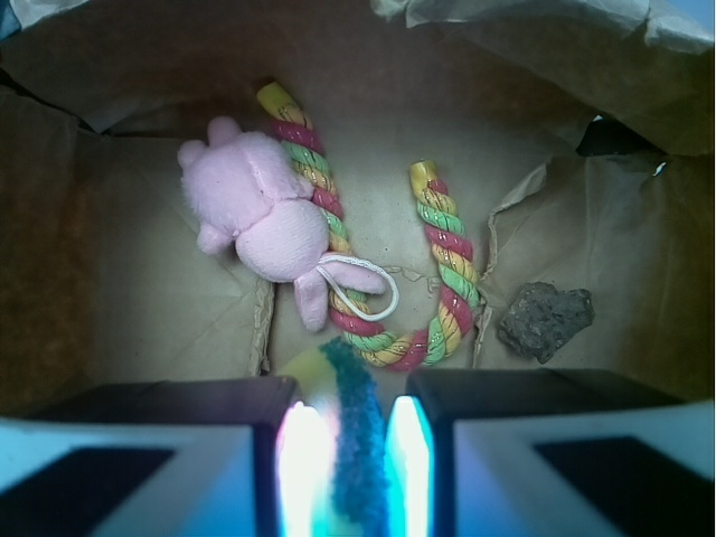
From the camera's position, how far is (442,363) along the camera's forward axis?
18.3cm

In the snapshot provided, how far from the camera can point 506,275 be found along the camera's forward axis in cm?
18.0

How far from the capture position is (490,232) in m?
0.172

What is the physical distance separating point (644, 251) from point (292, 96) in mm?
177

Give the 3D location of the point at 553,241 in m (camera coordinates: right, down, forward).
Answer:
(0.105, -0.016, 0.179)

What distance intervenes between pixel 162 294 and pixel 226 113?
9.4 centimetres

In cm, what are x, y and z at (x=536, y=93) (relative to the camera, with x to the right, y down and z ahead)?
(8.8, -8.1, 16.0)

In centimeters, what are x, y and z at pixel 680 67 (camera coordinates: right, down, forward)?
(8.8, -5.4, 8.3)

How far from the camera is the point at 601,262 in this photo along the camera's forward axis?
175 mm

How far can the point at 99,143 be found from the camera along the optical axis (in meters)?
0.173

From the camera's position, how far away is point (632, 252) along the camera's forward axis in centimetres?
16.6

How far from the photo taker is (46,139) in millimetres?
139

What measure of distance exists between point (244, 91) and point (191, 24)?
41 millimetres

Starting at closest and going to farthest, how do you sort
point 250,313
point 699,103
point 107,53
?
1. point 699,103
2. point 107,53
3. point 250,313

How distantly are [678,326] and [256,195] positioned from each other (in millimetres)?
185

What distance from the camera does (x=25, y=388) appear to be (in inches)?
5.99

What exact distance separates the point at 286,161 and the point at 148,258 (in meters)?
0.091

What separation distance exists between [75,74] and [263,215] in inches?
3.39

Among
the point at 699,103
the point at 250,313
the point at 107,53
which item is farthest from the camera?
the point at 250,313

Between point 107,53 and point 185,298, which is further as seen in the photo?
point 185,298

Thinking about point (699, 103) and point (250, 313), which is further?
point (250, 313)

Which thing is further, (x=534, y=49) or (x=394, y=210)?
(x=394, y=210)

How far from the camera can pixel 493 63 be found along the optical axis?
146 millimetres
